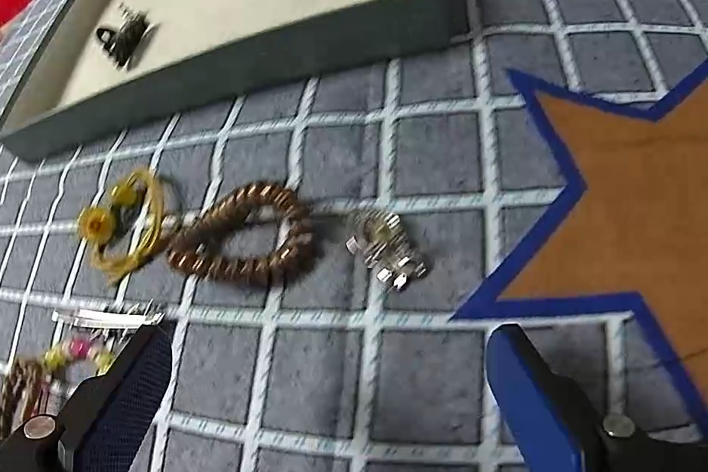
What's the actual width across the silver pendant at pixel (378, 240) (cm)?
1.8cm
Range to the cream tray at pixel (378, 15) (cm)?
18.1cm, roughly.
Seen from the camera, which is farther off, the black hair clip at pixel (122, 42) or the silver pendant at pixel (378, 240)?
The black hair clip lies farther out.
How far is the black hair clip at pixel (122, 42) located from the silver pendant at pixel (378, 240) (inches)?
Around 8.9in.
